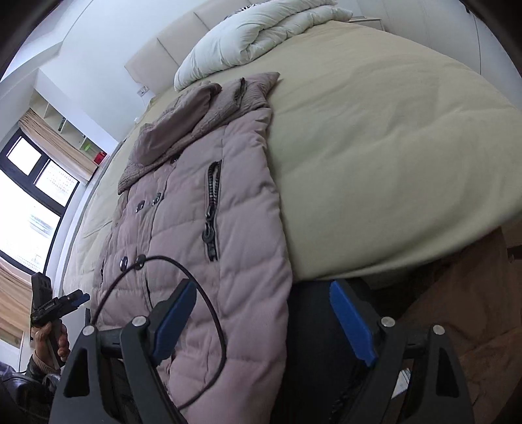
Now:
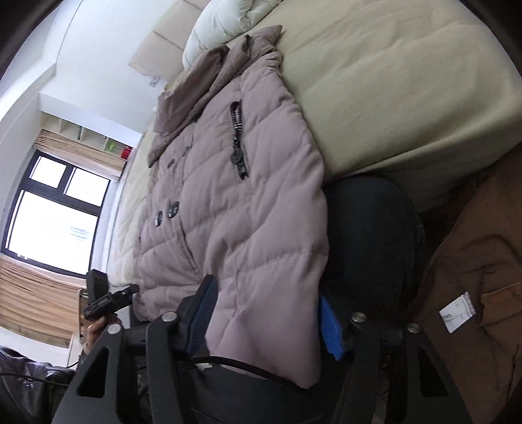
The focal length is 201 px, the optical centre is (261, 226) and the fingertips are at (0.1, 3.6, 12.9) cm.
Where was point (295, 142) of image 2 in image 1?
[270, 249]
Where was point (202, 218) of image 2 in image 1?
[168, 285]
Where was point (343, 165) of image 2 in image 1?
[310, 274]
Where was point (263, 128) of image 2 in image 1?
[239, 217]
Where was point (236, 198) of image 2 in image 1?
[204, 278]
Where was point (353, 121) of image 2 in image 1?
[329, 232]
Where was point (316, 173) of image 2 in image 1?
[284, 290]
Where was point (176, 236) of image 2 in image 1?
[140, 291]
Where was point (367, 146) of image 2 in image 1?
[336, 261]
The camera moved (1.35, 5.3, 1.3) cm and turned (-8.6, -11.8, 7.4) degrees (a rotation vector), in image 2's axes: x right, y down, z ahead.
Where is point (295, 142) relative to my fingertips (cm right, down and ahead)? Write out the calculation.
Match in image 1: (270, 249)
Lens distortion: too large to triangulate
Depth by eye: about 13.5 cm
Right of the camera: about 2.5 cm
Down from the camera: about -6.1 cm
From the fingertips = (right, down, depth) - fingertips = (2.5, -6.1, 13.5) - (0.1, 3.6, 12.9) = (2.4, -9.7, 0.6) cm
Would closing now pinch that exact spot? no
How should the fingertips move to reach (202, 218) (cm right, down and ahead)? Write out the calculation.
Match in image 1: (168, 285)
Lens distortion: too large to triangulate
Depth by eye: about 20.4 cm
Right of the camera: about -6.2 cm
Down from the camera: about -0.8 cm
From the fingertips = (right, down, depth) - fingertips = (-6.2, -0.8, 20.4) - (0.1, 3.6, 12.9) = (-6.3, -4.4, 7.5) cm
Would closing now pinch that exact spot? no
